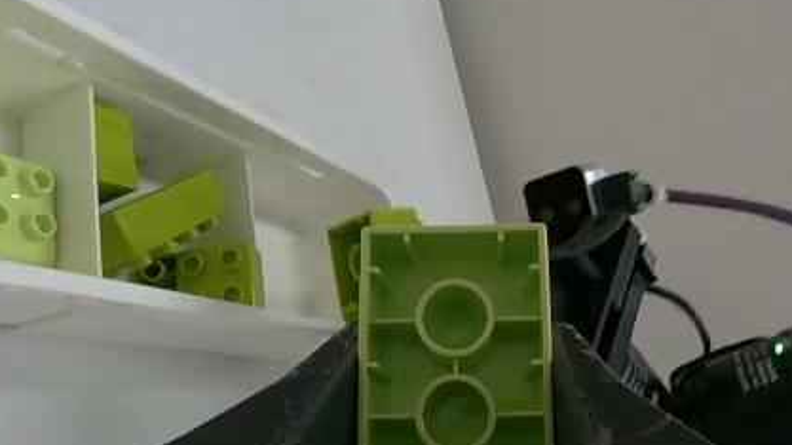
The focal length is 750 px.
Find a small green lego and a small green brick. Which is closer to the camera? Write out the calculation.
Small green lego: at (141, 231), depth ≈ 27.7 cm
Small green brick: at (225, 272), depth ≈ 30.9 cm
Comparison: 27.7 < 30.9
Closer: small green lego
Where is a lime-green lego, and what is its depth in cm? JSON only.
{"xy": [452, 310], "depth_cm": 13.6}
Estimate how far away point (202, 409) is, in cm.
33.2
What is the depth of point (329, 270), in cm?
44.0
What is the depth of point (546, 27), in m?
0.869
